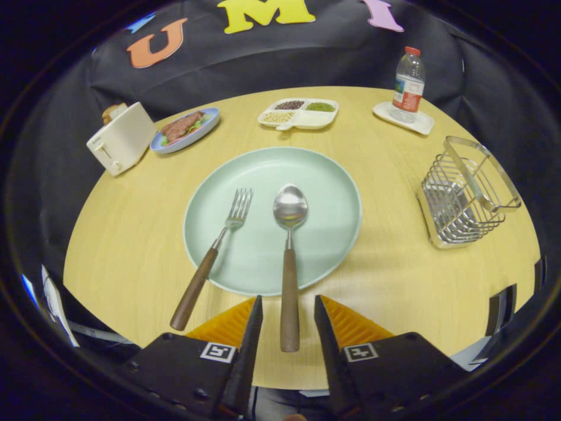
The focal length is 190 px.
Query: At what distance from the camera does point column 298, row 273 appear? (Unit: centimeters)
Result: 17.0 cm or so.
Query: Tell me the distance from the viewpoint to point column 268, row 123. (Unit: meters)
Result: That's 0.344 m.
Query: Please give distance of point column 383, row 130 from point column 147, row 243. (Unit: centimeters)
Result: Close to 47.4 cm.
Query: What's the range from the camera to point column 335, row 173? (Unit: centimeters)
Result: 22.6 cm.
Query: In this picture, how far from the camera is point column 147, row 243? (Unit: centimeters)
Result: Around 23.1 cm.
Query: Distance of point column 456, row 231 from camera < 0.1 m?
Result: No.
